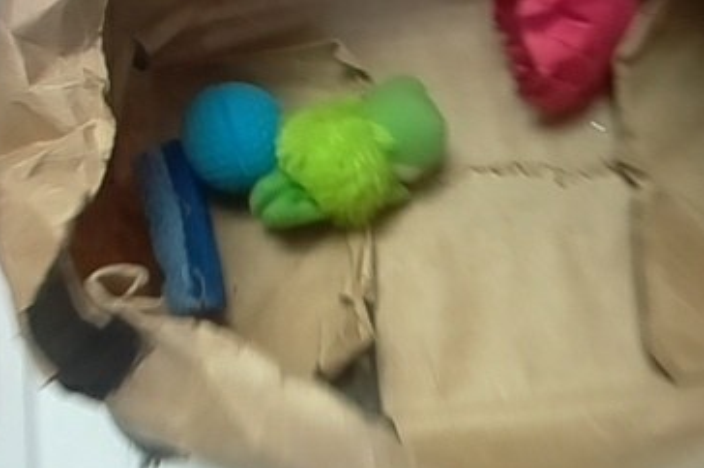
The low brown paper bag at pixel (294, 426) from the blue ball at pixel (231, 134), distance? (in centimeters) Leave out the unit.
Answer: 14.1
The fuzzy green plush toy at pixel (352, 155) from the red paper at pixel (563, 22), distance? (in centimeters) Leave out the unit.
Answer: 8.6
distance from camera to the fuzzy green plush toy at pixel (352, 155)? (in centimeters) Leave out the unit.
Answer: 22.2
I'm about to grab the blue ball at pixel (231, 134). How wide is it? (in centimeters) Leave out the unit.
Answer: 3.4
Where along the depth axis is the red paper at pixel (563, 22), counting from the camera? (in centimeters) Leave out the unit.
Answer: 21.6
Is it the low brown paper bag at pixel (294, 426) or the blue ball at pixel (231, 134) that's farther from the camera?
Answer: blue ball
